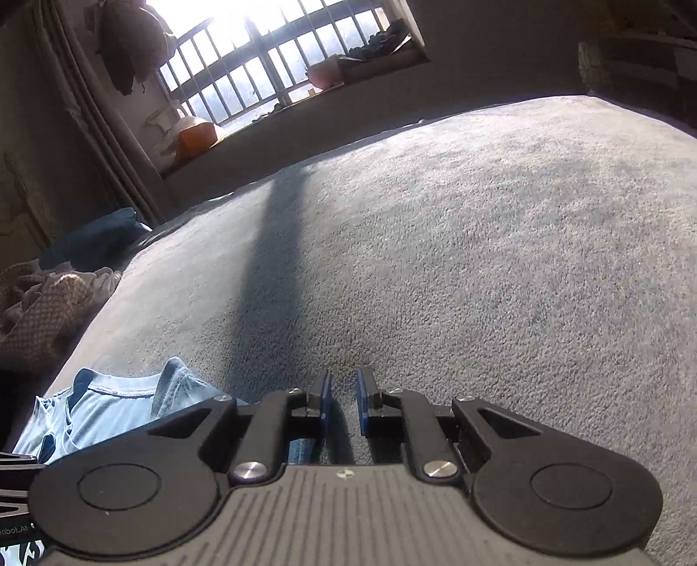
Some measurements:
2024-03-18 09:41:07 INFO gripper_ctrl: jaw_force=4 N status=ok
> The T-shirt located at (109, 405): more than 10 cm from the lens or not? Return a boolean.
true
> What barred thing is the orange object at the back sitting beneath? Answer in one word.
Window
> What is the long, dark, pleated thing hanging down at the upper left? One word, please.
Curtain
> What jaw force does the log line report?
4 N
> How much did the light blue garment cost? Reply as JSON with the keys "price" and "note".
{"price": null, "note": "The photo does not show what the garment cost."}
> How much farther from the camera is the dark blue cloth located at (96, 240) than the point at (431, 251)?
49 cm
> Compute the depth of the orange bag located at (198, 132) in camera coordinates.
139 cm
